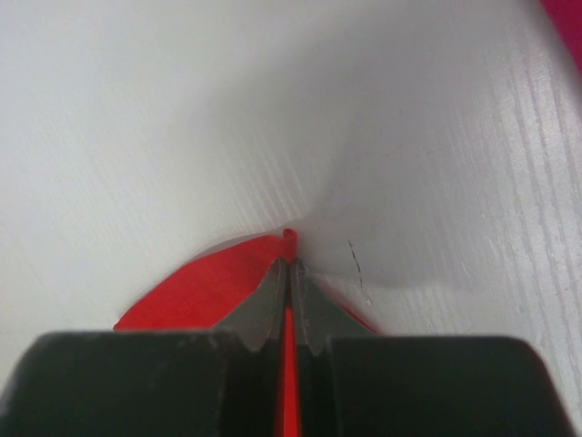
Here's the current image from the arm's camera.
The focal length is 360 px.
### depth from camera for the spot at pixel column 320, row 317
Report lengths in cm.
8 centimeters.

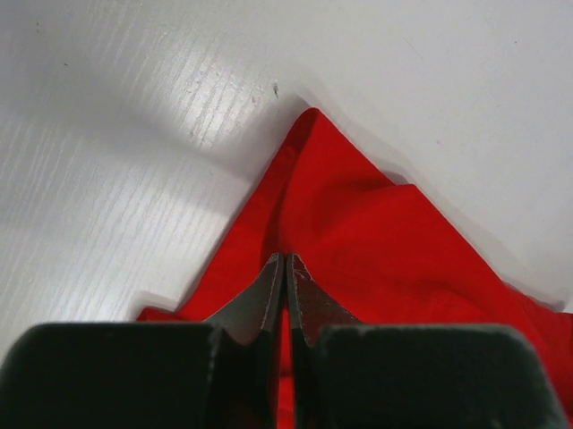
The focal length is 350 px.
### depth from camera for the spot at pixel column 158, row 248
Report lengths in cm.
20 centimeters.

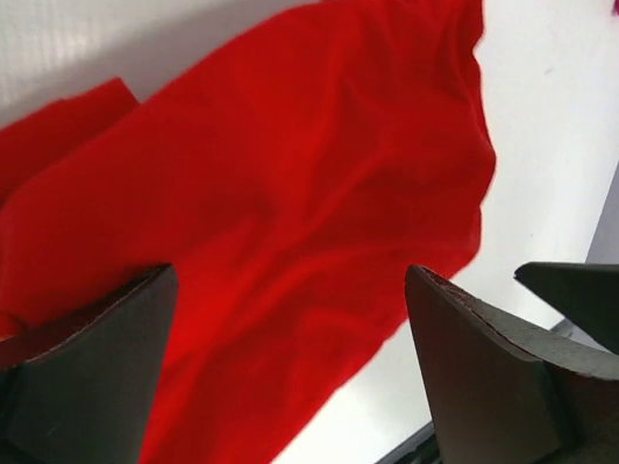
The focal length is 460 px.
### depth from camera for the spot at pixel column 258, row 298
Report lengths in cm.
21 centimeters.

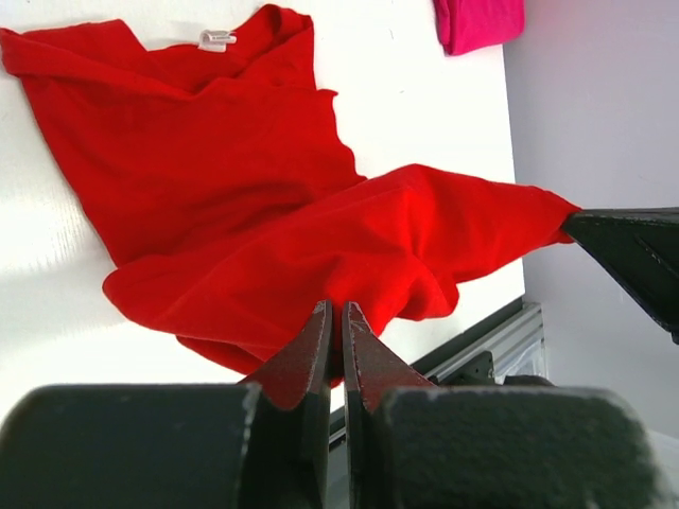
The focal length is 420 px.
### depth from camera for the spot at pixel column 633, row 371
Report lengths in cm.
71 centimeters.

